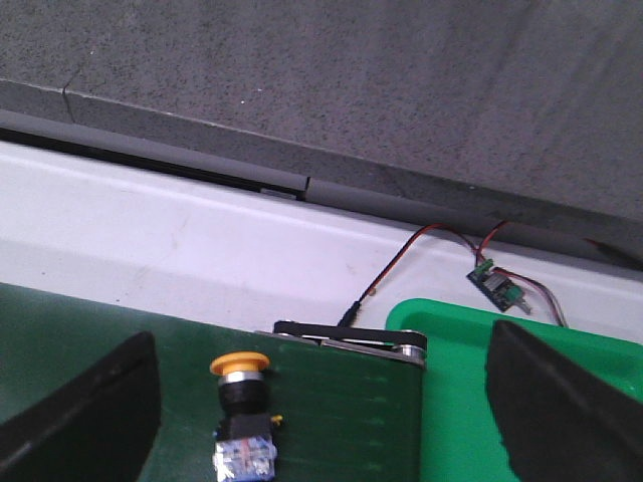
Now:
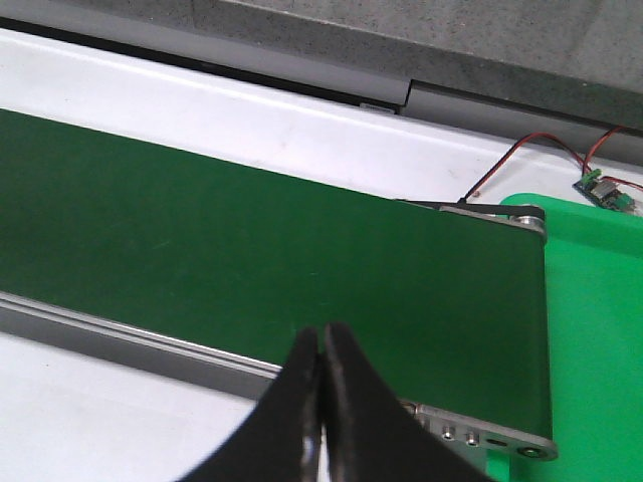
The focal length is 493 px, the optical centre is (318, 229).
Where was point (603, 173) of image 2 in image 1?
[495, 263]
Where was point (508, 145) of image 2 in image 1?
[409, 232]
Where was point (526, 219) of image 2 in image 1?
[408, 349]
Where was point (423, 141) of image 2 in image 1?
[323, 232]
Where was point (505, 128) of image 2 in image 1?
[407, 213]
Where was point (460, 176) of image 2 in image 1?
[359, 271]
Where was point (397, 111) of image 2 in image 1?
[299, 197]
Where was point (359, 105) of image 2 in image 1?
[259, 191]
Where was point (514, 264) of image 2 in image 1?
[392, 407]
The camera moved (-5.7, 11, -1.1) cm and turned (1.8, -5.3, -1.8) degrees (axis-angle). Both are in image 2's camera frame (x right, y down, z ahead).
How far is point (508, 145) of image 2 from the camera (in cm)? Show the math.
Same point in image 1: (409, 232)
Lens distortion: small
Corrected for the turn = (409, 232) rotated by (-1.8, 5.3, 1.8) degrees = (457, 251)
Parallax in y = 251 - 145 = 106 px
Pixels from centre = 251 - 229 = 22 px
Depth = (focal length * move down - pixels from centre * move ahead) / parallax = (493 * 11 - 22 * (-1.1)) / 106 = (5423 - (-24.2)) / 106 = 5447.2 / 106 = 51.4 cm
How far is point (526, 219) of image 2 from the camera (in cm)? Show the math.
Same point in image 1: (408, 349)
Lens distortion: small
Corrected for the turn = (408, 349) rotated by (-1.8, 5.3, 1.8) degrees = (453, 372)
Parallax in y = 372 - 219 = 153 px
Pixels from centre = 372 - 229 = 143 px
Depth = (focal length * move down - pixels from centre * move ahead) / parallax = (493 * 11 - 143 * (-1.1)) / 153 = (5423 - (-157.3)) / 153 = 5580.3 / 153 = 36.5 cm
